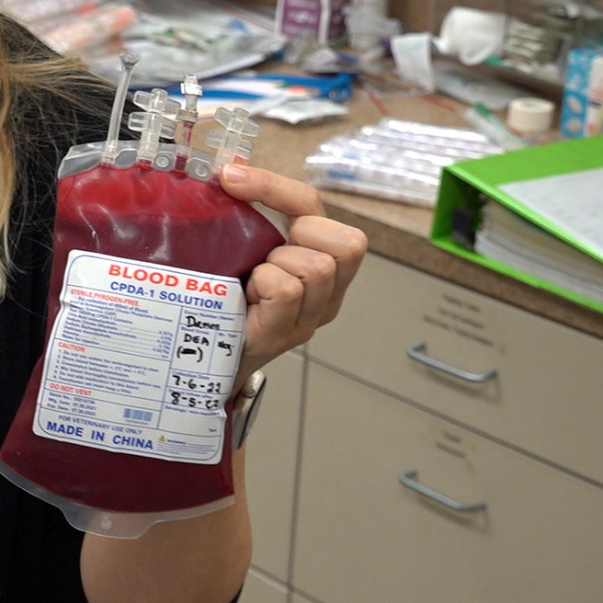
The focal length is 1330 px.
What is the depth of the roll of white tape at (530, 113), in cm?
218.8
